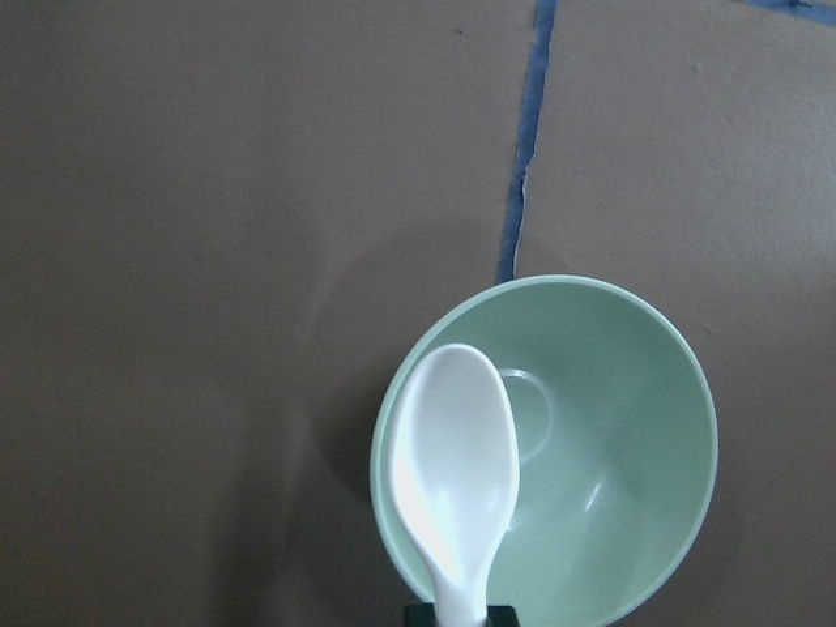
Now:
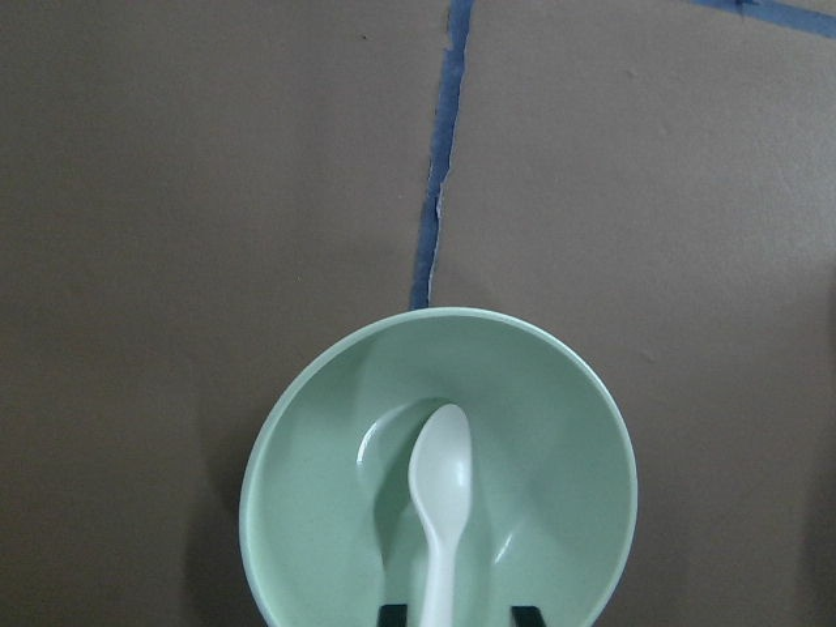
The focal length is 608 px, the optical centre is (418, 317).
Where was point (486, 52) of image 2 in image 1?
[568, 47]
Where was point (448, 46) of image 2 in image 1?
[535, 41]
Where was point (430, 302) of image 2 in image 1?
[516, 276]
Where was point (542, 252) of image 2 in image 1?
[616, 232]
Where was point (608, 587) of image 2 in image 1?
[691, 530]
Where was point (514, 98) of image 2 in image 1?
[592, 89]
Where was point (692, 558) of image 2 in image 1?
[748, 516]
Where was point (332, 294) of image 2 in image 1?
[427, 268]
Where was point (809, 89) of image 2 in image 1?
out of view
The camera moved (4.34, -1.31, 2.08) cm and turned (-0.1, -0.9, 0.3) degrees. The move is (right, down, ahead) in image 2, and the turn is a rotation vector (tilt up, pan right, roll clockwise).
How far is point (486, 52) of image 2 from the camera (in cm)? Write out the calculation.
In image 1: (568, 47)
Lens distortion: small
Without the rotation = (568, 47) rotated by (0.1, 0.9, -0.3) degrees = (577, 44)
Disparity in x = 577 − 486 = 91 px
Pixels from centre = 577 − 418 = 159 px
Depth = (focal length × move right − pixels from centre × move ahead) / disparity = (608 × 4.34 − 159 × 2.08) / 91 = (2638.72 − 330.72) / 91 = 2308 / 91 = 25.4 cm
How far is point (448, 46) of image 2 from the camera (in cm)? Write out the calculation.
In image 1: (535, 41)
Lens distortion: small
Without the rotation = (535, 41) rotated by (0.1, 0.9, -0.3) degrees = (544, 38)
Disparity in x = 544 − 448 = 96 px
Pixels from centre = 544 − 418 = 126 px
Depth = (focal length × move right − pixels from centre × move ahead) / disparity = (608 × 4.34 − 126 × 2.08) / 96 = (2638.72 − 262.08) / 96 = 2376.64 / 96 = 24.8 cm
